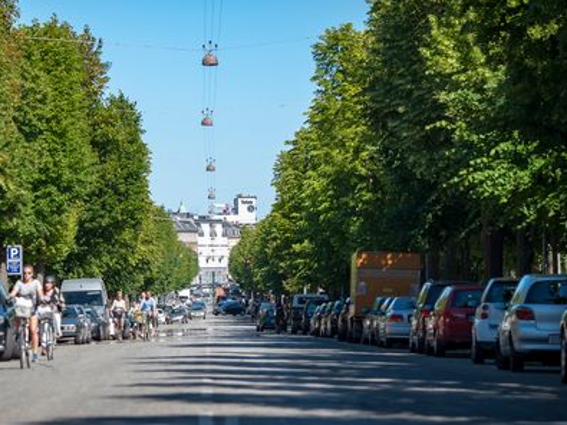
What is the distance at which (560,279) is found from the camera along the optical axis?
3298 centimetres

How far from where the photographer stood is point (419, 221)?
62.5m

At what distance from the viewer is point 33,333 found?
36.1 metres

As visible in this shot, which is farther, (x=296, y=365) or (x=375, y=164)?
(x=375, y=164)

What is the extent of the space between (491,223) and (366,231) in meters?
19.2

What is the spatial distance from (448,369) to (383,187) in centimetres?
3291

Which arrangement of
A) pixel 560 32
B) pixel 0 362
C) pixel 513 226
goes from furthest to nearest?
pixel 513 226 > pixel 0 362 > pixel 560 32

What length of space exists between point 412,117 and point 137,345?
425 inches

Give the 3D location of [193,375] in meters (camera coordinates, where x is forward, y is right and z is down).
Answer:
(28.53, -1.35, 2.43)

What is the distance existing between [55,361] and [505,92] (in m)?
10.8

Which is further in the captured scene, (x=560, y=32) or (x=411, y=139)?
(x=411, y=139)

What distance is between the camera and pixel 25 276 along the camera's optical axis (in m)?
35.8

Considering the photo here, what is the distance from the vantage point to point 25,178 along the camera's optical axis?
70.8 meters

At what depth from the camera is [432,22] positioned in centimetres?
5431

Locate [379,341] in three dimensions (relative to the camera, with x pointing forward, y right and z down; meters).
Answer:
(56.39, 2.82, 3.77)

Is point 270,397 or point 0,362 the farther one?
point 0,362

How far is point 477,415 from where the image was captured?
1899 cm

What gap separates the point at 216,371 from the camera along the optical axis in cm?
3033

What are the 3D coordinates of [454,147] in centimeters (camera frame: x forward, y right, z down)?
(5274, 467, -179)

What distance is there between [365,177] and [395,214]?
40.2ft

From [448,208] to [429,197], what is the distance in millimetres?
2742

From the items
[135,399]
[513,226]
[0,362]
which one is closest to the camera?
[135,399]

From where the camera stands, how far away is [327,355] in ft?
141
